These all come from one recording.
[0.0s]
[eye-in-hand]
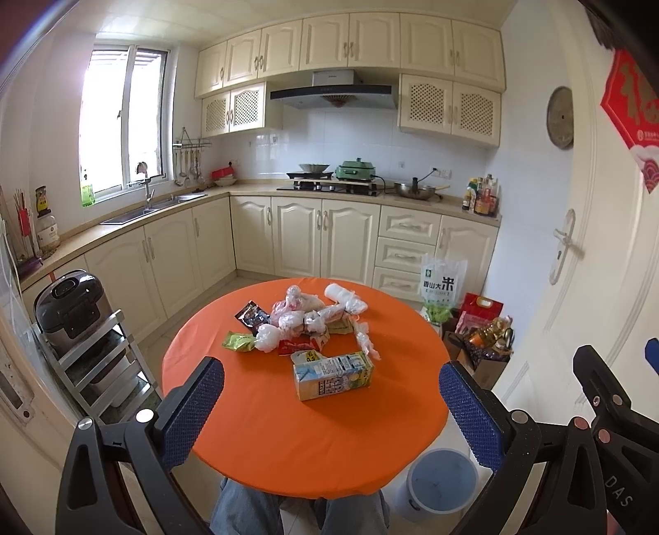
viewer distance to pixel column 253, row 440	0.30 m
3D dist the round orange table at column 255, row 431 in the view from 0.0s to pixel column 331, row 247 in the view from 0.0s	1.68 m
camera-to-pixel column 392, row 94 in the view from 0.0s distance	1.37 m
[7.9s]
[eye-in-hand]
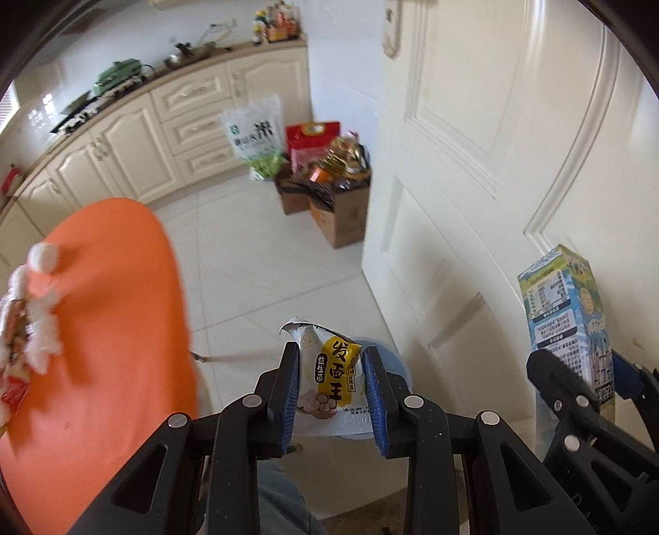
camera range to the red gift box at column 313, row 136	1.05 m
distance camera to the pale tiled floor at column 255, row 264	1.12 m
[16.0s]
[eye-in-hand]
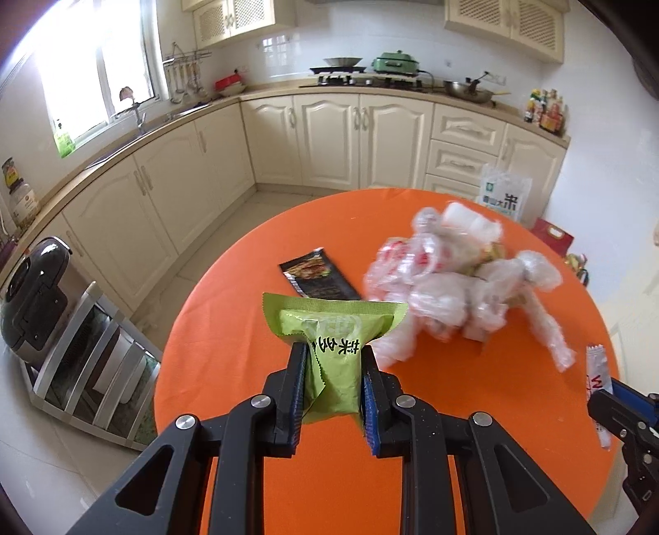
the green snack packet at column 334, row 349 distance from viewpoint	0.10 m
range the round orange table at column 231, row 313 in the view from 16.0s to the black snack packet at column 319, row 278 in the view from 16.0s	0.11 m
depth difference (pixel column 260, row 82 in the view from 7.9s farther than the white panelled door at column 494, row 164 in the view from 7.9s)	0.73 m
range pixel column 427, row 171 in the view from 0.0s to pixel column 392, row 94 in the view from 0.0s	0.74 m
